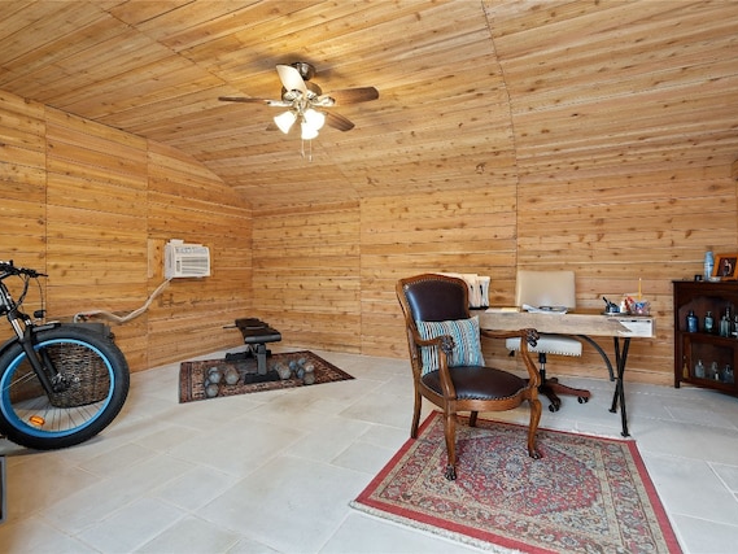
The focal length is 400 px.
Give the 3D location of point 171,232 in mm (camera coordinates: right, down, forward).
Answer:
(-2379, -531, 4761)

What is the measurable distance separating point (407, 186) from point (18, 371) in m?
4.17

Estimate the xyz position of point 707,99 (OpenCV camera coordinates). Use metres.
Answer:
(2.50, -1.31, 3.01)

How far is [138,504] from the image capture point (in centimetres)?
195

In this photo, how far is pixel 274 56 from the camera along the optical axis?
2858 millimetres

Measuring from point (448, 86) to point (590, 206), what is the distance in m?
2.10

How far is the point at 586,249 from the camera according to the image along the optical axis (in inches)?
165

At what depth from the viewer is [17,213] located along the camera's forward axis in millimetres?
3365

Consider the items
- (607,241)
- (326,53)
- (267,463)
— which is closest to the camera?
(267,463)

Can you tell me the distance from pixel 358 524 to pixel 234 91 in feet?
10.9

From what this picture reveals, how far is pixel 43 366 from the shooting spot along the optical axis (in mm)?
2589

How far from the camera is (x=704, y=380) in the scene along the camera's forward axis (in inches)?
142

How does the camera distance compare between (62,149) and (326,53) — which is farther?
(62,149)

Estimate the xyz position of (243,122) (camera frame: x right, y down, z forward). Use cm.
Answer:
(-127, -155, 399)

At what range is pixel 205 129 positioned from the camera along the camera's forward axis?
4189 mm

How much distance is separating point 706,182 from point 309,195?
4.29 metres

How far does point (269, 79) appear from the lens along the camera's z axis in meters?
3.17

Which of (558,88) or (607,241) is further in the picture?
(607,241)

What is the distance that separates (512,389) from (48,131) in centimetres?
444

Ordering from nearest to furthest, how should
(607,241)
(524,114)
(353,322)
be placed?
(524,114), (607,241), (353,322)

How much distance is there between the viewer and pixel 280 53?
9.25ft

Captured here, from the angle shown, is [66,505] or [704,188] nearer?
[66,505]

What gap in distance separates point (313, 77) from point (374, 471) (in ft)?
9.04
